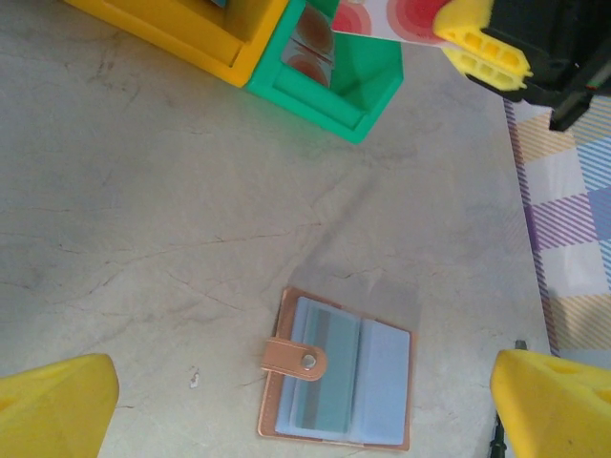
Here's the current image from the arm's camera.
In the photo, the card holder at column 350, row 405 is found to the right of the gripper.
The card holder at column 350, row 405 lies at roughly 291 millimeters from the camera.
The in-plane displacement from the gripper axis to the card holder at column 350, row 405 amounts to 39 millimeters to the right and 179 millimeters down.
